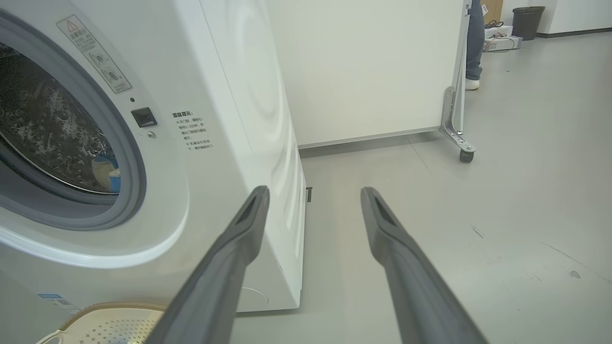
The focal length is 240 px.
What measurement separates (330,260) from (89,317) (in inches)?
20.87

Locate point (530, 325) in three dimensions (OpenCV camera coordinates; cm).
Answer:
(42.7, 25.3, 41.0)

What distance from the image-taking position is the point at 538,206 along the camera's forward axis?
0.624m

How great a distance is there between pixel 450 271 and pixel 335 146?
2.602 feet

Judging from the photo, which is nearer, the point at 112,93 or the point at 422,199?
the point at 112,93

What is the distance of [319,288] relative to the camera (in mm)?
565

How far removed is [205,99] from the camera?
234 millimetres

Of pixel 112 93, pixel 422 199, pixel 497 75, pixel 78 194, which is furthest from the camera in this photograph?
pixel 497 75

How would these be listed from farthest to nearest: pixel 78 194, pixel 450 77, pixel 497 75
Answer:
pixel 497 75
pixel 450 77
pixel 78 194

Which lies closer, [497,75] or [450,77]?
[450,77]

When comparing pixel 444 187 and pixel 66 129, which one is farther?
pixel 444 187

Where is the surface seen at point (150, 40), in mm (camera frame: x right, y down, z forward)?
(-135, -133, 204)

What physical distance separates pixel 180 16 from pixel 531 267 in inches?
29.78

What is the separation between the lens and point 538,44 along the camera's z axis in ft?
7.474

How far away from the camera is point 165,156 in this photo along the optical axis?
29.3cm

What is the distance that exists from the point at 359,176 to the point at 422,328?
0.897 meters

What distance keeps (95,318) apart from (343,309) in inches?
19.90

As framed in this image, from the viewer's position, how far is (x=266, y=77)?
461 mm

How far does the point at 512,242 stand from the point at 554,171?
398 millimetres

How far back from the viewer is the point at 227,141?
26.2 centimetres

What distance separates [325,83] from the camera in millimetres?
872

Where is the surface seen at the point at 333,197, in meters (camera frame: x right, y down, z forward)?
(0.109, 0.025, 0.844)

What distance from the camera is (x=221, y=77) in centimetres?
25.6
